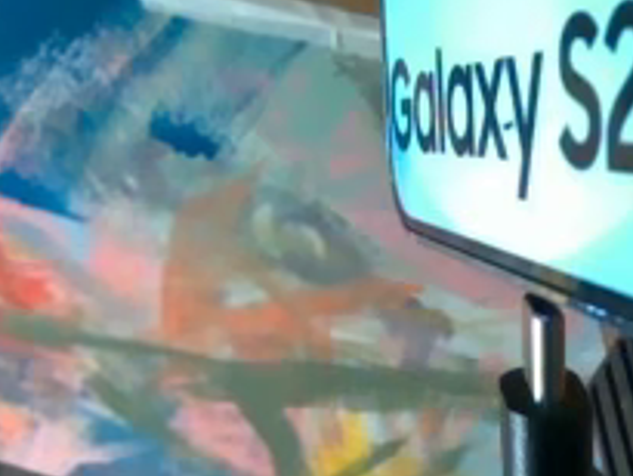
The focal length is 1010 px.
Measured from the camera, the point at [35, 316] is 1.1 meters away.
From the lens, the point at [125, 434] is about 1.2 meters away.
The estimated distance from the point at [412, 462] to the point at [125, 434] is 0.3 meters.
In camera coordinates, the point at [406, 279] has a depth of 1.0 meters.
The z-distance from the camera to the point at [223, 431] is 1.2 meters.
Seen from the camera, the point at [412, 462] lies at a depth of 1.3 meters.
